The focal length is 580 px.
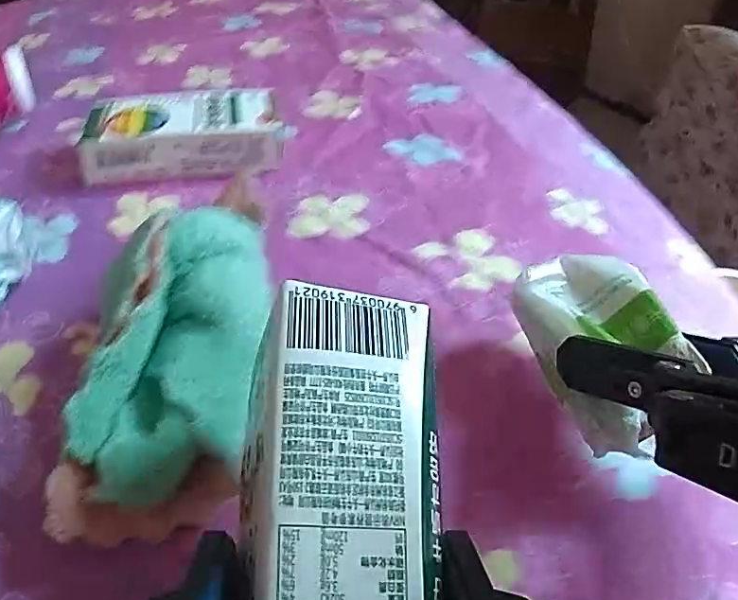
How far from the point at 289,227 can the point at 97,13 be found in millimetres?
410

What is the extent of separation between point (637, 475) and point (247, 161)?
0.235 metres

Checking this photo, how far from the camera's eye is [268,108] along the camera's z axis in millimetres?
299

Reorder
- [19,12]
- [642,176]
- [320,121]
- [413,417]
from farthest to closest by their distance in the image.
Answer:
[642,176], [19,12], [320,121], [413,417]

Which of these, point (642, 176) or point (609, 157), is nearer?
point (609, 157)

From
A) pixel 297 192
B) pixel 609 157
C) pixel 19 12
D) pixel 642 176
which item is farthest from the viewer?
pixel 642 176

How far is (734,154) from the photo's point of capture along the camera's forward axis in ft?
2.515

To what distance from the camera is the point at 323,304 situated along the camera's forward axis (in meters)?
0.120

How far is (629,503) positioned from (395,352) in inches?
5.33

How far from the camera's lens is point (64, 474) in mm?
140

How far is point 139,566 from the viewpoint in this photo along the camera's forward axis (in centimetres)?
15.1

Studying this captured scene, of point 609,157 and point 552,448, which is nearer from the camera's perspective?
point 552,448

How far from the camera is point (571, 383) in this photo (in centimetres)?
19.0

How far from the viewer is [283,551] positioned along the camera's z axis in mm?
91

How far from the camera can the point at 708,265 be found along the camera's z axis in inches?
12.61

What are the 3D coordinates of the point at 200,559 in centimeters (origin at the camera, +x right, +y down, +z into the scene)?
(-3.2, 4.8, 9.7)

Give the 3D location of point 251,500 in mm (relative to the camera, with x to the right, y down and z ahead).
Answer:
(-23, 39, 106)

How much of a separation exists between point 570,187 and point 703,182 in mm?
681

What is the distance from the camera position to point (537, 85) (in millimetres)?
1452

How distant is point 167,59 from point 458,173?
246 millimetres

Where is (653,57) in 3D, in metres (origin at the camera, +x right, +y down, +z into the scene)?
(0.828, -0.739, 1.455)

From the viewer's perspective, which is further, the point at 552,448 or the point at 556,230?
the point at 556,230

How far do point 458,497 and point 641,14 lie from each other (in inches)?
66.27
